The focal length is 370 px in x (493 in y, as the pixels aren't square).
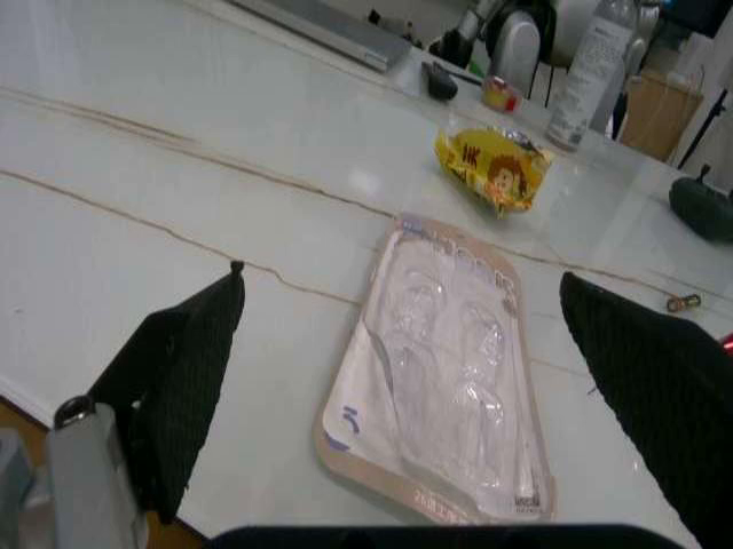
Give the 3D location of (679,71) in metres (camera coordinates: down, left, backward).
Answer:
(-0.735, -1.512, -1.743)

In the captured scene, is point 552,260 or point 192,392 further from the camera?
point 552,260

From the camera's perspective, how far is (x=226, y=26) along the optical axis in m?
0.514

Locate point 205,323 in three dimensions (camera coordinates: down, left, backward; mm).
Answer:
(9, 40, -95)

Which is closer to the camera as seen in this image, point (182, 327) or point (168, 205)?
point (182, 327)

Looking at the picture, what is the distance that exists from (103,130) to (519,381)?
32.4 cm

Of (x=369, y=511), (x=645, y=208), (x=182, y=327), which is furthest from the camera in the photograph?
(x=645, y=208)

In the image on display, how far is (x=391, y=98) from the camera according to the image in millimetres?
498

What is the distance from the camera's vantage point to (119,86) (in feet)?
1.076

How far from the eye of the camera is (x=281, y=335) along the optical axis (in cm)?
20.2

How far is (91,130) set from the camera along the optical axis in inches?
10.82

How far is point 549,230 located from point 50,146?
420 mm

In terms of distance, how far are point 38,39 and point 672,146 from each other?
2317 millimetres

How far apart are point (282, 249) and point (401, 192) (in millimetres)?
135

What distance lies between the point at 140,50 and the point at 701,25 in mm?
2347

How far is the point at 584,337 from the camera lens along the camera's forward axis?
10.8cm

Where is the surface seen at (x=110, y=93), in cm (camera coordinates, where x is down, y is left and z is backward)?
(-11.9, 21.7, -31.6)

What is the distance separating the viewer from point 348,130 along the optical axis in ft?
1.295

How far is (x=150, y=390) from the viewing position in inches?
2.92

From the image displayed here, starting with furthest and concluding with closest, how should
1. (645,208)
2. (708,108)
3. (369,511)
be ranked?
(708,108) > (645,208) > (369,511)

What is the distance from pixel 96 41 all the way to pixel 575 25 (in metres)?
0.866

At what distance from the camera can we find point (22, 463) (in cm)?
6.3

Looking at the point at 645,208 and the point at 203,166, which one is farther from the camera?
the point at 645,208
